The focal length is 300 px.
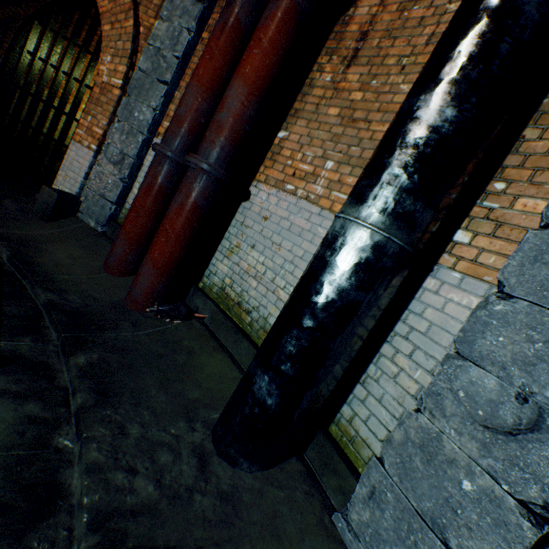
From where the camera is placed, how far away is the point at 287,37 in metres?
3.11

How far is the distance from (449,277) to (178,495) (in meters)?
2.18

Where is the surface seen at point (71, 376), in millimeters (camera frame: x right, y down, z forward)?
(-1583, 798, 2318)

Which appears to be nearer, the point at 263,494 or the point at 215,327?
the point at 263,494

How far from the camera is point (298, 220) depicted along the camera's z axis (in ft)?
10.6

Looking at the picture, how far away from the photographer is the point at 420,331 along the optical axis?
203 cm

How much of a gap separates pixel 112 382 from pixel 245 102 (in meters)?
2.93

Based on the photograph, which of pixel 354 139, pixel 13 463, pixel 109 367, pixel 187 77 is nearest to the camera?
pixel 13 463

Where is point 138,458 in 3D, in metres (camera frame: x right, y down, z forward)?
(-0.87, 1.17, 1.89)

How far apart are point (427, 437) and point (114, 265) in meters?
3.86

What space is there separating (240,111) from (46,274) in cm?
281

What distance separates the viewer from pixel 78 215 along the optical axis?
4836mm

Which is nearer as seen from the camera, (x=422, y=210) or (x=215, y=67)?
(x=422, y=210)

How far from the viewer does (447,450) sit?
1.49 metres

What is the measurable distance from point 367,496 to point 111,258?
3.77 metres

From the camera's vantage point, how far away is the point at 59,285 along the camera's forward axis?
3316mm

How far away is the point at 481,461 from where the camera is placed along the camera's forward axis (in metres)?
1.37

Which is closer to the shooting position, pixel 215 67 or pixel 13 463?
pixel 13 463

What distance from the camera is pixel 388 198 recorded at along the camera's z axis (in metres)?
1.83

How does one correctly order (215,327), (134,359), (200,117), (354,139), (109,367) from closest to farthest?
(109,367)
(134,359)
(354,139)
(215,327)
(200,117)

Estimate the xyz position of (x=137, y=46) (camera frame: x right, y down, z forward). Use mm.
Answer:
(-2128, -3526, 4752)

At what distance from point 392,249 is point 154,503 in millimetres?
2020

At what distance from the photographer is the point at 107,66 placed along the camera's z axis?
15.6 ft
